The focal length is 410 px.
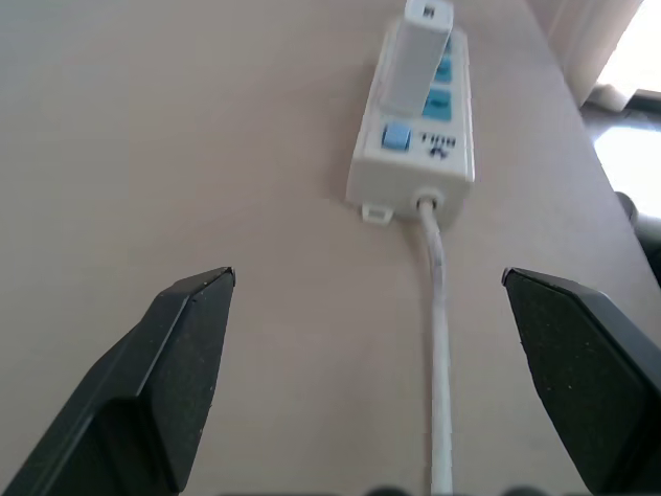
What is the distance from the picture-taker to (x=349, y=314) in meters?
0.173

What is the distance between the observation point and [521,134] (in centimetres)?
27.7

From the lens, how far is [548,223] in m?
0.225

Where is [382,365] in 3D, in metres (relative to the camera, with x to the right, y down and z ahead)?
(0.020, 0.046, 0.161)

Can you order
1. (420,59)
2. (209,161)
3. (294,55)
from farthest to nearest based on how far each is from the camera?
(294,55)
(209,161)
(420,59)

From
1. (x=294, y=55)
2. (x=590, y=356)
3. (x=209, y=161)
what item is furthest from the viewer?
(x=294, y=55)

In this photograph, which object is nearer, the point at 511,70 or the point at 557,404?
the point at 557,404

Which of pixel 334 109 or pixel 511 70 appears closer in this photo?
pixel 334 109

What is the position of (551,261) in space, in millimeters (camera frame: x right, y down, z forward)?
(112, 7, 208)

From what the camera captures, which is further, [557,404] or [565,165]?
[565,165]

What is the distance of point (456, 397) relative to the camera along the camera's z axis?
15.8cm

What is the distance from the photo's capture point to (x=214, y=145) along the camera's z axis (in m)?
0.234

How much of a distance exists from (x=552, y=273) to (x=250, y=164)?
6.53 inches

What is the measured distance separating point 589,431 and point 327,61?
297 millimetres

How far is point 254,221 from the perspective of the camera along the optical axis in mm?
201

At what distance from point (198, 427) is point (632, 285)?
217mm

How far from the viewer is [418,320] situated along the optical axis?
0.575 feet

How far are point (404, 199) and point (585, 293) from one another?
0.428 ft

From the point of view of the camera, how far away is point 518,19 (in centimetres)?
40.8

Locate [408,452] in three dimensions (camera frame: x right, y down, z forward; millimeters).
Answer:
(27, 72, 143)

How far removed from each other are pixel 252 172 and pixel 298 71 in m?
0.112

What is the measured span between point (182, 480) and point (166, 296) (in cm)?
3.2

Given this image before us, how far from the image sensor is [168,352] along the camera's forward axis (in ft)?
0.212
